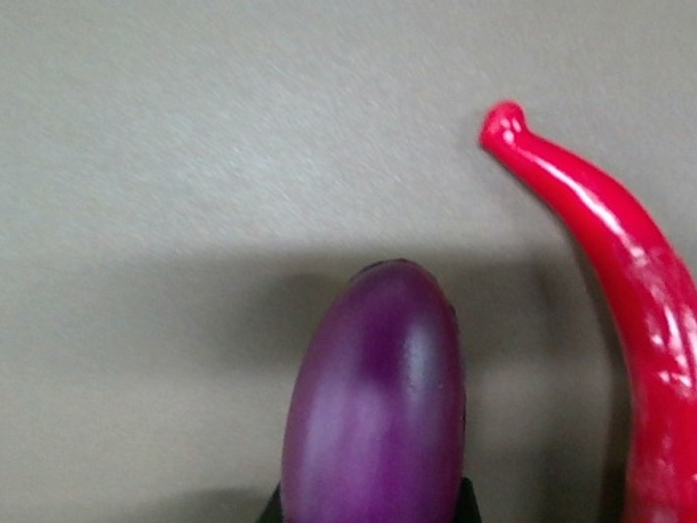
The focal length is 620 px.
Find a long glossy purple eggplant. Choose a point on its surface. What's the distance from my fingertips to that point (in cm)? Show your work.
Where the fingertips would meet: pixel (374, 511), depth ≈ 16.4 cm
Long glossy purple eggplant: pixel (373, 434), depth ≈ 11.8 cm
Forward = object depth − fingertip depth = 11.8 − 16.4 = -4.6 cm
Right of the fingertips ≈ 0.3 cm
Down from the fingertips ≈ -3.2 cm
Total distance = √(forward² + right² + down²) = √((-4.6)² + 0.3² + (-3.2)²) = 5.6 cm
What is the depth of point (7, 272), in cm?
14.8
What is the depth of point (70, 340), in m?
0.151
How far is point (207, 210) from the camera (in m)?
0.151
